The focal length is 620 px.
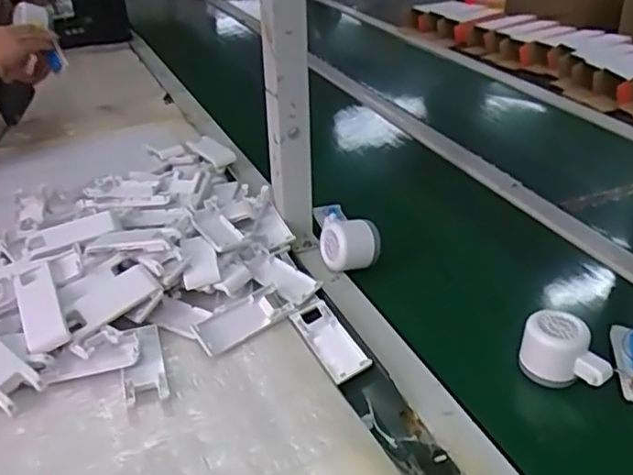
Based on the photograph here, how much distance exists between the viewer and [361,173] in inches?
64.24

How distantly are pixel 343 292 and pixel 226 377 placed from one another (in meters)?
0.18

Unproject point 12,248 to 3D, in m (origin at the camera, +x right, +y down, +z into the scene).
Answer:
(-0.351, 0.012, 0.735)

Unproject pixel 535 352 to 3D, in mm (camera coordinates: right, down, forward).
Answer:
(208, 109, 581)

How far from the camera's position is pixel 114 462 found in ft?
1.66

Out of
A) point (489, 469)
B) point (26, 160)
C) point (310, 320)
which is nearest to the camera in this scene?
point (489, 469)

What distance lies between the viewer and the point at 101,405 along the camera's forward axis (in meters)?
0.56

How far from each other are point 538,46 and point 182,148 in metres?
0.95

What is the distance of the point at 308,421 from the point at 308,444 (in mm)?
25

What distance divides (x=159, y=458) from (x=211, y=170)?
51.4cm

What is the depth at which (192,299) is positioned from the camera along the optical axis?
0.67 metres

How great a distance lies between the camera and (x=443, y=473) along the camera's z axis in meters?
0.49

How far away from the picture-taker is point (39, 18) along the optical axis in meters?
1.10

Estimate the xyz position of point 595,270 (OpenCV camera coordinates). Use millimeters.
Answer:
(480, 58, 1046)

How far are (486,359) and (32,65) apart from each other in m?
0.98

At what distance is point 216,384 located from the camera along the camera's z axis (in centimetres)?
57.9

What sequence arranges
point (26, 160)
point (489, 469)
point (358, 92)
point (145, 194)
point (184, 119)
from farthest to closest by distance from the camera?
point (358, 92), point (184, 119), point (26, 160), point (145, 194), point (489, 469)

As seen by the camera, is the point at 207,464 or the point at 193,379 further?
the point at 193,379

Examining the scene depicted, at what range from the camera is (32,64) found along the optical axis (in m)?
1.07

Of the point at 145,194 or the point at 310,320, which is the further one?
the point at 145,194

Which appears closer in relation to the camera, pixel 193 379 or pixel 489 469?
pixel 489 469

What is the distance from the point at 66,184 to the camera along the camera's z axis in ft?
3.20
